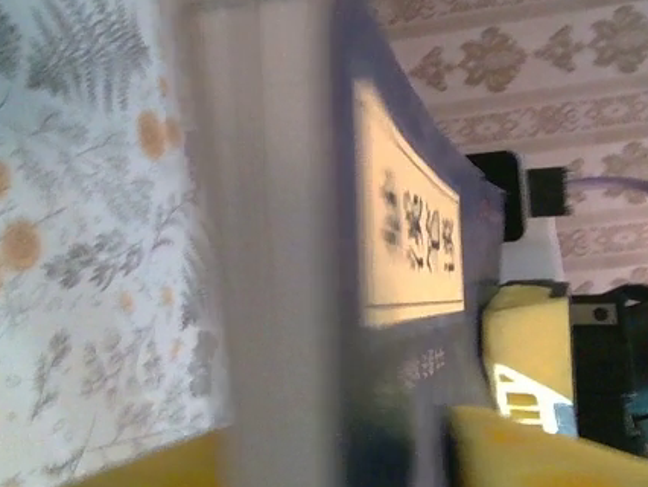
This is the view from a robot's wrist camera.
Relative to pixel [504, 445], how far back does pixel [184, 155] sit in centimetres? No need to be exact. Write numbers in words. Forty-seven centimetres.
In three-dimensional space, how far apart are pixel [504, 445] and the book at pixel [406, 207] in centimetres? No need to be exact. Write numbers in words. Four centimetres.
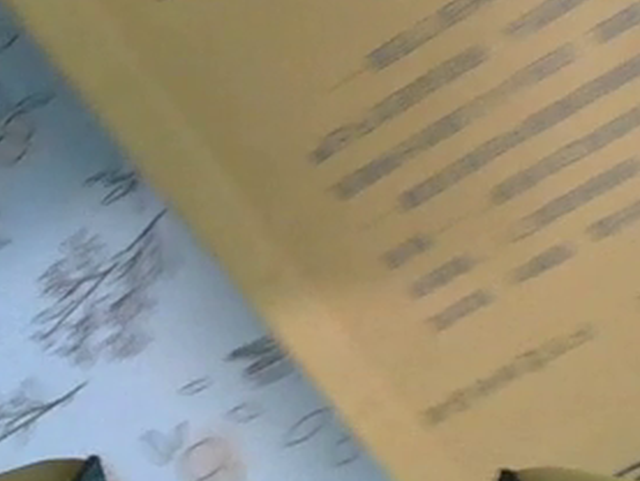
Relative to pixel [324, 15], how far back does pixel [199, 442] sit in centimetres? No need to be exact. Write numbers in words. Six centimetres.
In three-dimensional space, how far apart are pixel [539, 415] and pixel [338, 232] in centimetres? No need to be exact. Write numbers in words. Five centimetres.
